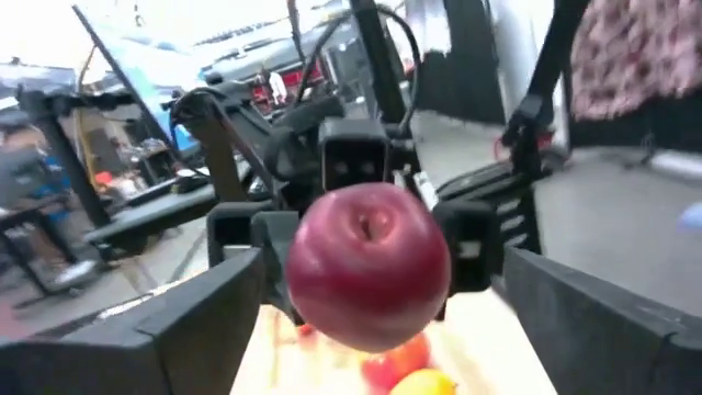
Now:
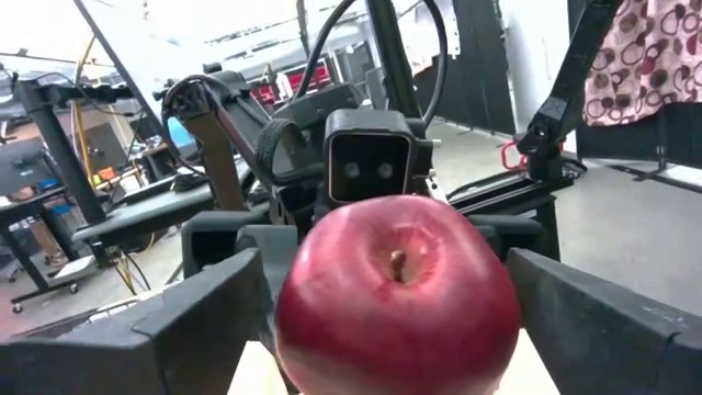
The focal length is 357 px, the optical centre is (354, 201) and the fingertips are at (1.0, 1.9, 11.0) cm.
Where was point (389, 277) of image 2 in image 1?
[362, 237]
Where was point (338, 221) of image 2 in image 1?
[327, 202]
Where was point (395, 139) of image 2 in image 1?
[374, 143]
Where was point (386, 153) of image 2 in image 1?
[368, 153]
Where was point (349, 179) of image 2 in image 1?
[339, 175]
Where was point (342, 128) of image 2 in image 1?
[332, 135]
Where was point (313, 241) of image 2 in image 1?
[310, 218]
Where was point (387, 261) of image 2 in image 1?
[360, 225]
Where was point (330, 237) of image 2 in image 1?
[322, 214]
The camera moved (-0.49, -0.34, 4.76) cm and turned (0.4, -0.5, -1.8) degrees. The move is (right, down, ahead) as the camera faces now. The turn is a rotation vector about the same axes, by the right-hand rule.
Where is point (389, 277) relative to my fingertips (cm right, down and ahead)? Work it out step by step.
Same point in image 1: (362, 237)
Lens distortion: small
Without the rotation = (362, 237) rotated by (-0.4, 0.5, 1.8) degrees = (364, 240)
Parallax in y = 240 - 277 = -37 px
Pixels from centre = 240 - 201 = 39 px
Depth = (focal length · move down - pixels from centre · move ahead) / parallax = (357 · (-0.34) - 39 · 4.76) / (-37) = (-121.38 - 185.64) / (-37) = -307.02 / (-37) = 8.3 cm
Right of the camera = (x - centre x) · depth / focal length = (389 - 354) · 8.3 / 357 = 0.8 cm
Down from the camera = (y - centre y) · depth / focal length = (277 - 201) · 8.3 / 357 = 1.8 cm
From the fingertips = (right, down, depth) - fingertips = (0.8, 1.8, 8.3) - (1.0, 1.9, 11.0) = (-0.2, -0.1, -2.7) cm
Is that point where the fingertips would close? maybe
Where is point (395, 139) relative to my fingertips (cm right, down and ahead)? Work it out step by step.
Same point in image 1: (374, 143)
Lens distortion: small
Without the rotation = (374, 143) rotated by (-0.4, 0.5, 1.8) degrees = (379, 146)
Parallax in x = 379 - 395 = -16 px
Pixels from centre = 379 - 354 = 25 px
Depth = (focal length · move right - pixels from centre · move ahead) / parallax = (357 · (-0.49) - 25 · 4.76) / (-16) = (-174.93 - 119) / (-16) = -293.93 / (-16) = 18.4 cm
Right of the camera = (x - centre x) · depth / focal length = (395 - 354) · 18.4 / 357 = 2.1 cm
Down from the camera = (y - centre y) · depth / focal length = (139 - 201) · 18.4 / 357 = -3.2 cm
From the fingertips = (right, down, depth) - fingertips = (2.1, -3.2, 18.4) - (1.0, 1.9, 11.0) = (1.1, -5.1, 7.4) cm
Is that point where the fingertips would close? no
